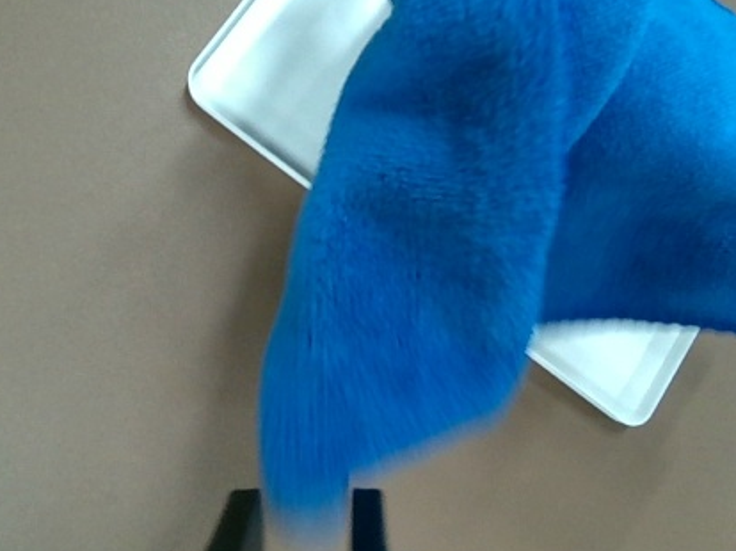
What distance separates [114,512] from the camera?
0.247 meters

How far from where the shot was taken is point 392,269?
144 millimetres

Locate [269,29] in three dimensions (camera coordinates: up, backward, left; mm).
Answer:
(94, -261, 38)

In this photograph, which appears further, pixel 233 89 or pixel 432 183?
pixel 233 89

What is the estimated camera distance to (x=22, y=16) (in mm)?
240

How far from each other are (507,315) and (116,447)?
168mm

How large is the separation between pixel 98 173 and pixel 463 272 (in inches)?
6.31

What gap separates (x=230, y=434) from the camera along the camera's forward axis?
0.852ft

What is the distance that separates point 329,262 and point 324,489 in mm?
51

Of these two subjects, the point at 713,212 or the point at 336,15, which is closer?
the point at 713,212

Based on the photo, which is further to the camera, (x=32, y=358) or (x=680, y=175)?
(x=32, y=358)

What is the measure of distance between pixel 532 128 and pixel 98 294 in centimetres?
17.3

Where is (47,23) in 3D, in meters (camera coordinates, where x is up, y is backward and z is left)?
(0.091, -0.242, 0.116)

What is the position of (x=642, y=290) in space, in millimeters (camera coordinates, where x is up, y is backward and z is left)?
(-4, -188, -74)

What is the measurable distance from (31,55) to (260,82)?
0.082 metres

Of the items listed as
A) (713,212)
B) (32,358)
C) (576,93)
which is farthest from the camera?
(32,358)

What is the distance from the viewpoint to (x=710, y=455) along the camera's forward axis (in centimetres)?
32.5

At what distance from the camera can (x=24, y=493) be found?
0.238 m

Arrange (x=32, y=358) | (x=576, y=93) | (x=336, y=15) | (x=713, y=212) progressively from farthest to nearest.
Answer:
1. (x=336, y=15)
2. (x=32, y=358)
3. (x=713, y=212)
4. (x=576, y=93)

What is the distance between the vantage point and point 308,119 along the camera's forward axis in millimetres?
267

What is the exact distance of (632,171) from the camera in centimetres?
15.9

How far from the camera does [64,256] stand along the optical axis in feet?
0.798

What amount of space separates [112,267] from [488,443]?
0.546ft
